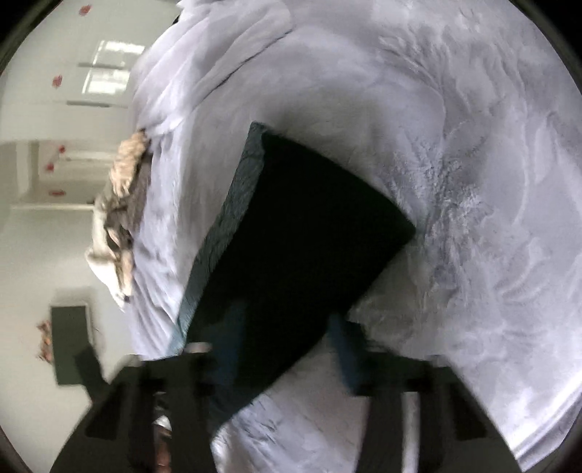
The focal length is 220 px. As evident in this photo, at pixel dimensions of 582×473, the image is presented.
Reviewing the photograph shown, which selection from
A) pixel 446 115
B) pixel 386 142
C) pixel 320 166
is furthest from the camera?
pixel 320 166

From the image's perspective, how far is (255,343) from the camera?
161 millimetres

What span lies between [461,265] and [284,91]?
0.188 meters

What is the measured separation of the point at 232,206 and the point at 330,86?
0.129m

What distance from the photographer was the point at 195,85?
0.282 m

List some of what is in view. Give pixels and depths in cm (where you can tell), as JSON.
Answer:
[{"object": "bedspread", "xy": [473, 182]}, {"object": "pants", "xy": [291, 237], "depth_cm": 14.4}]

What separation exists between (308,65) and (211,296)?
0.238m

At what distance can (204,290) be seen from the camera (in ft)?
0.732

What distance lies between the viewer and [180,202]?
11.99 inches

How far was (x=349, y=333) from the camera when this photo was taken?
91 millimetres

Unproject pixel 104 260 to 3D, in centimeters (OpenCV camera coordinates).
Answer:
(-74.8, 5.3, 68.9)

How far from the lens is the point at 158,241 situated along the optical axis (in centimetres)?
38.5

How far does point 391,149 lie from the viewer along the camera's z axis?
0.343ft

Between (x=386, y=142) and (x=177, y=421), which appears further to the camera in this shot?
(x=386, y=142)

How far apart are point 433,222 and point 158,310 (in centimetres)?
49.0

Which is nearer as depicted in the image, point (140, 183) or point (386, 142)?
point (386, 142)

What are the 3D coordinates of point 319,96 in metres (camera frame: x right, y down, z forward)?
(0.025, -0.114, 0.139)

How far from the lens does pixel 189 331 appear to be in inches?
10.29
